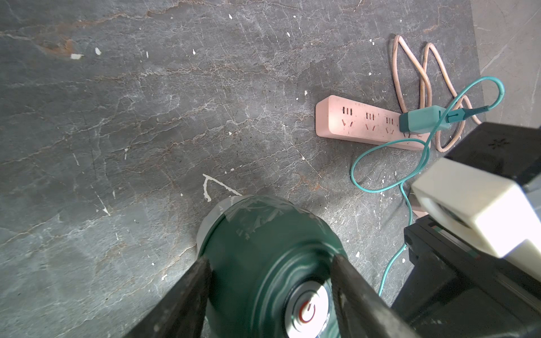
With y measured upward from the image's bottom edge, which of the round silver hub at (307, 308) or the pink power strip comes first when sorting by y descending?
=> the pink power strip
For an observer way out past the round silver hub and the pink power strip, facing the camera, which would be the background object, the round silver hub or the pink power strip?
=> the round silver hub
